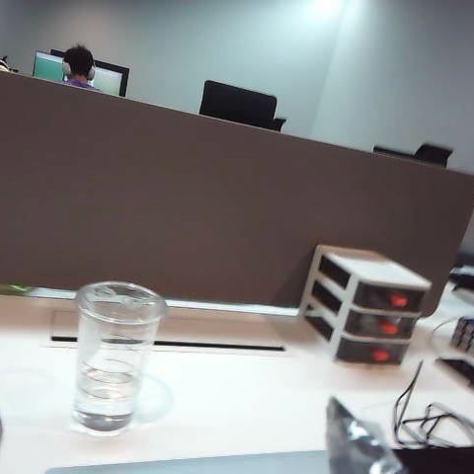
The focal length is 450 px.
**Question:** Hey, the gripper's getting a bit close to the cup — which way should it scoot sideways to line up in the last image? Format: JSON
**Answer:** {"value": "left"}

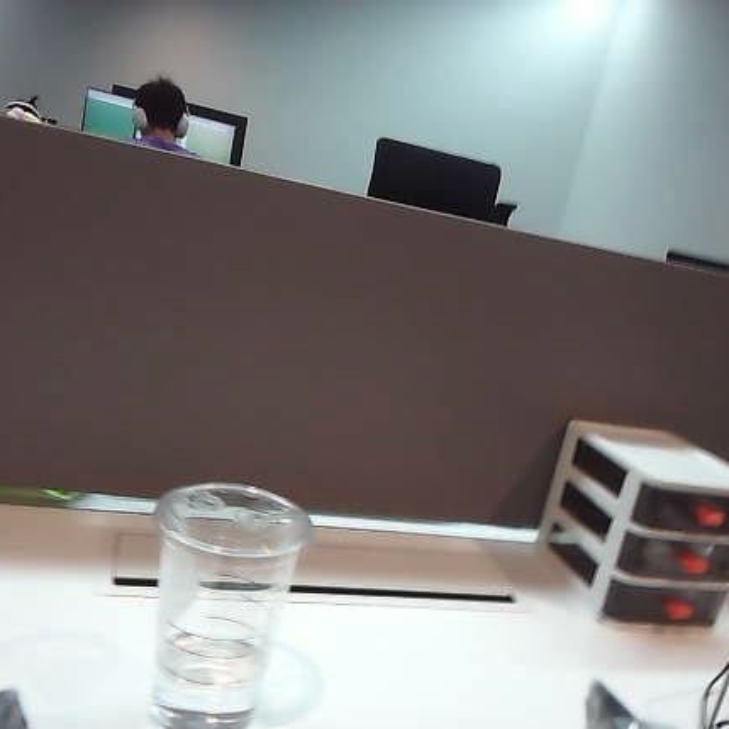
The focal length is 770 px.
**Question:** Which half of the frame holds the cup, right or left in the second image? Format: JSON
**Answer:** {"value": "left"}

